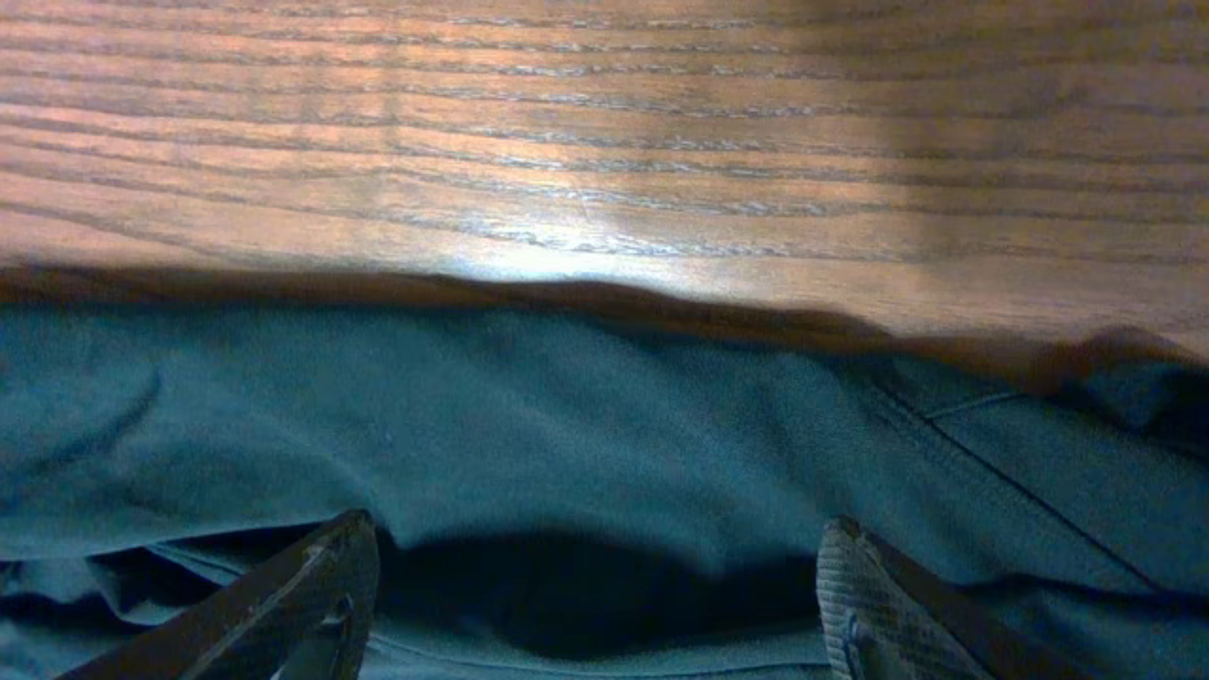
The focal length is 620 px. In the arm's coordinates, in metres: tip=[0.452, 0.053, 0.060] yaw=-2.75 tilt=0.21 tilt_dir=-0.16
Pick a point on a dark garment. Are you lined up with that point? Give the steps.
Dark garment: at (601, 475)
Where the gripper would land: (643, 404)
Error right in the picture: about -0.012 m
Error up in the picture: about -0.023 m
Picture right, in the arm's axes = (cos(yaw), sin(yaw)) = (cos(-2.75), sin(-2.75)) = (-0.924, -0.382)
Picture up, in the arm's axes = (-sin(yaw), cos(yaw)) = (0.382, -0.924)
Move = error right * picture right + error up * picture up = -0.012 * (-0.924, -0.382) + (-0.023) * (0.382, -0.924) = (0.002, 0.026) m
New position = tip + move = (0.452, 0.053) + (0.002, 0.026) = (0.454, 0.079) m
Length of the move = sqrt(0.002^2 + 0.026^2) = 0.026 m
Lined up (within 0.02 m)? 0.026 >= 0.02, so no
